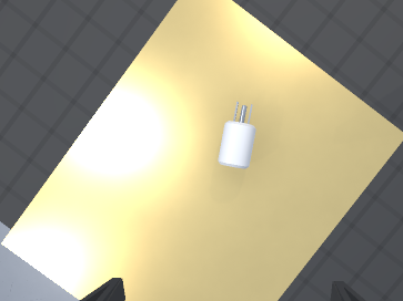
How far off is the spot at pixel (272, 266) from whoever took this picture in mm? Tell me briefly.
266 mm, roughly.

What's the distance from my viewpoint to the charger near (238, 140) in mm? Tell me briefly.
I'd estimate 238 mm.

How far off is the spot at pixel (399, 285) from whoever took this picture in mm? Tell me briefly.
Close to 247 mm.

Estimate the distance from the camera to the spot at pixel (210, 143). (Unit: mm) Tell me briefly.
276 mm.

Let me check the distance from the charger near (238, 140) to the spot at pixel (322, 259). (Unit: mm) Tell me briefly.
Roughly 147 mm.

